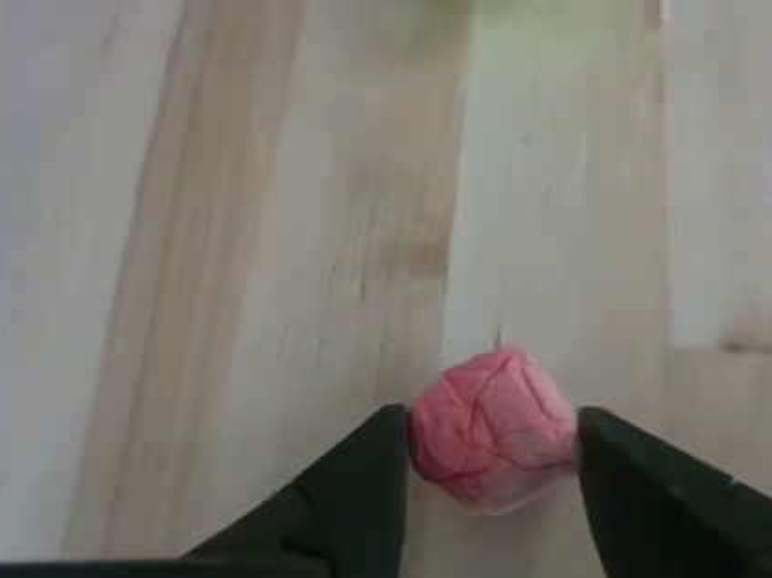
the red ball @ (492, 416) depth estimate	9.8cm
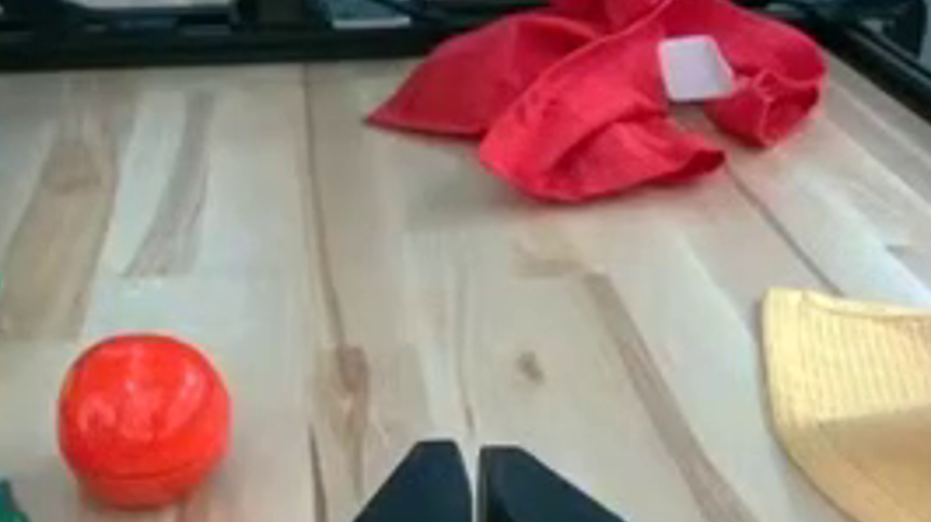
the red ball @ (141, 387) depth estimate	35.2cm
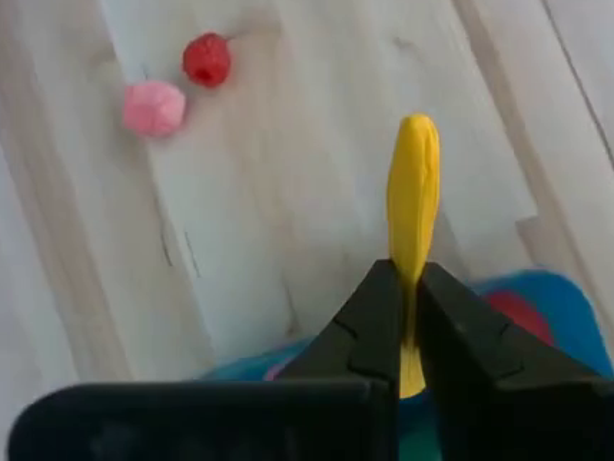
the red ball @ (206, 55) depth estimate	22.7cm
